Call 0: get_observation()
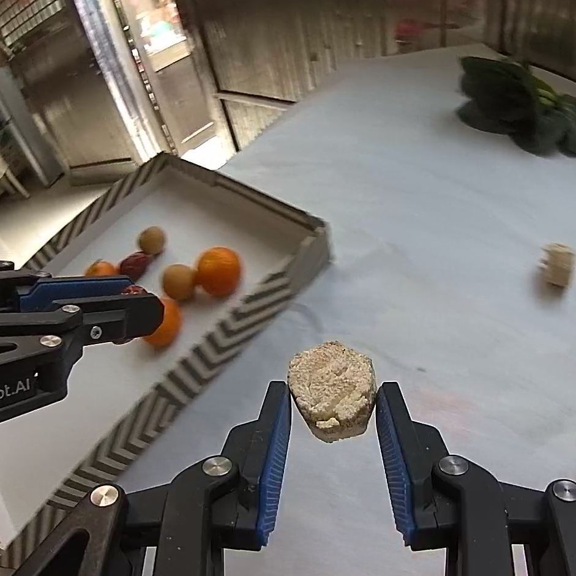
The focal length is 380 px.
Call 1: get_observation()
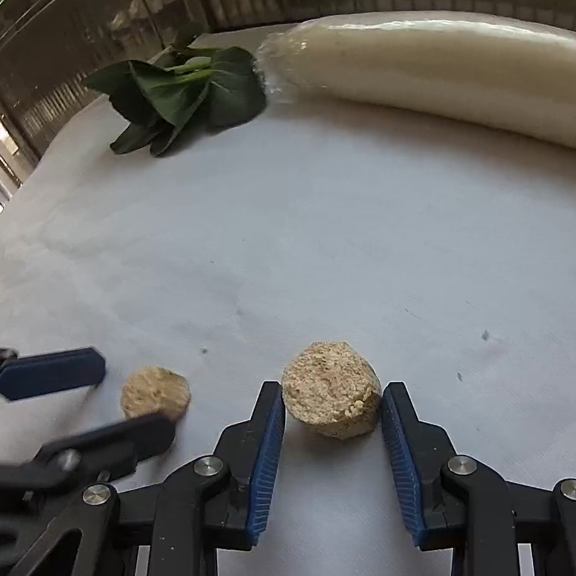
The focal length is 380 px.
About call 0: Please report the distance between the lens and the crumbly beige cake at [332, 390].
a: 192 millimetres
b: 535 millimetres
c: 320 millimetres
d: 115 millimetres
d
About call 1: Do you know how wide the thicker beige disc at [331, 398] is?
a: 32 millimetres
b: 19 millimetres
a
